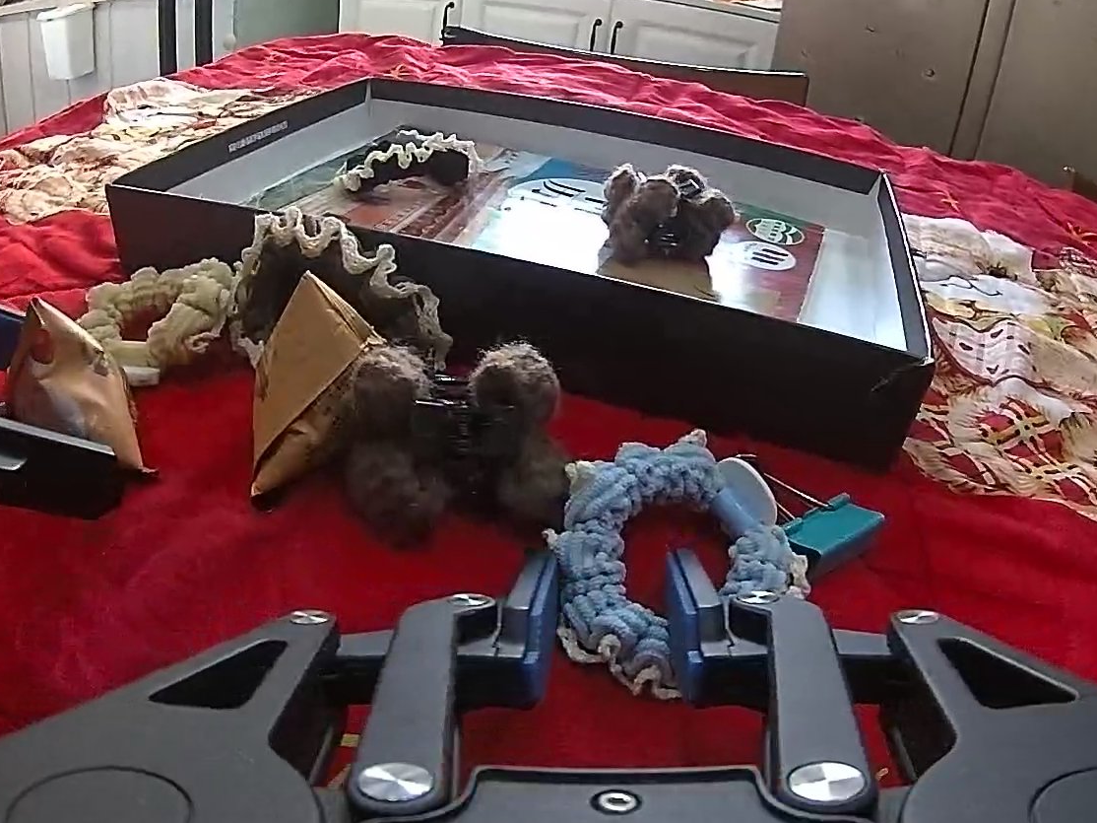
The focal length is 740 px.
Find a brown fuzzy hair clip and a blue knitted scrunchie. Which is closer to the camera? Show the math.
Brown fuzzy hair clip: at (429, 439), depth ≈ 17.0 cm
Blue knitted scrunchie: at (605, 625), depth ≈ 13.6 cm
Depths: 13.6 < 17.0
Closer to the camera: blue knitted scrunchie
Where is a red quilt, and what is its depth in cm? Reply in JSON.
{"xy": [8, 616], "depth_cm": 12.2}
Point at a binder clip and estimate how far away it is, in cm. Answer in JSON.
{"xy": [834, 527], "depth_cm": 18.3}
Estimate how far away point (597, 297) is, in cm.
21.3
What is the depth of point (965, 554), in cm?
18.8
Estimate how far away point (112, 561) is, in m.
0.14
